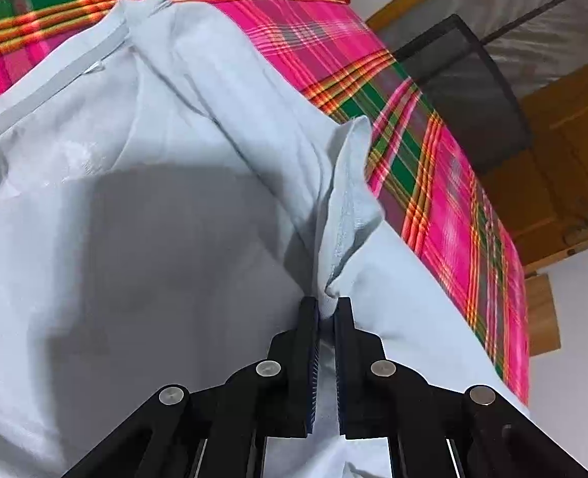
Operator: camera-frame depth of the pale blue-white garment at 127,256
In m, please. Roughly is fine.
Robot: 0.10 metres
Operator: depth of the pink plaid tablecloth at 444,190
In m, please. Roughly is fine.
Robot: 0.37 metres
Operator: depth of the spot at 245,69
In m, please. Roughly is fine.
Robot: 0.15 metres
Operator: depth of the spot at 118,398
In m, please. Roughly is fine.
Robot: 0.09 metres
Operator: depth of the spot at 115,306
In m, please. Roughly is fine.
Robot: 0.10 metres
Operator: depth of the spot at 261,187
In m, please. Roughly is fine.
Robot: 0.16 metres
